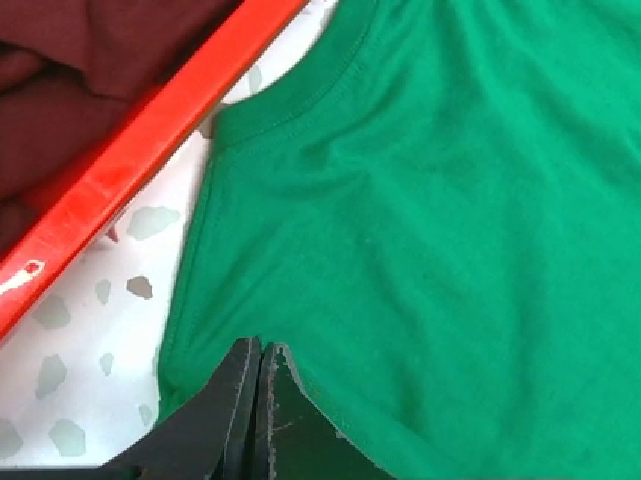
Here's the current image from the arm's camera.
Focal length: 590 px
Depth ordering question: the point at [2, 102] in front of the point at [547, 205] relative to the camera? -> Yes.
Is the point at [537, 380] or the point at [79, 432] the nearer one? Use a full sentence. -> Looking at the point at [537, 380] and the point at [79, 432], the camera sits closer to the point at [79, 432].
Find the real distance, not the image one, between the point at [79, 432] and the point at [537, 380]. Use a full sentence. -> A straight line from the point at [79, 432] to the point at [537, 380] would be 19.6 centimeters long.
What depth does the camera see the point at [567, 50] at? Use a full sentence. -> The point at [567, 50] appears at a camera distance of 30.7 centimeters.
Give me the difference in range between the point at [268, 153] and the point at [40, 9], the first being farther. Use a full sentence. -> Subtracting the depth of the point at [40, 9] from that of the point at [268, 153] gives 3.9 centimeters.
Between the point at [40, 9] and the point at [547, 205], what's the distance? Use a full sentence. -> The direct distance between the point at [40, 9] and the point at [547, 205] works out to 23.5 centimeters.
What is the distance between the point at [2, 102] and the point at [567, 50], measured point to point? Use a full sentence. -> The distance from the point at [2, 102] to the point at [567, 50] is 26.4 centimeters.
